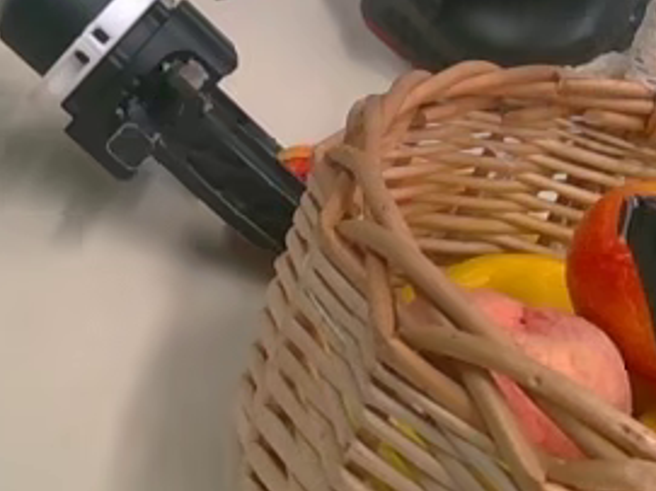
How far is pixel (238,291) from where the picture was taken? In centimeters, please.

~34.8 cm

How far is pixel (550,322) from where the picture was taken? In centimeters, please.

~24.5 cm

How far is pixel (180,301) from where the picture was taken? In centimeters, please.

~33.3 cm

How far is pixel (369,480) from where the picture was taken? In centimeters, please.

~18.7 cm

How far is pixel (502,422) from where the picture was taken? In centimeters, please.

~15.6 cm

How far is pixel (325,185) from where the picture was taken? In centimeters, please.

~21.9 cm

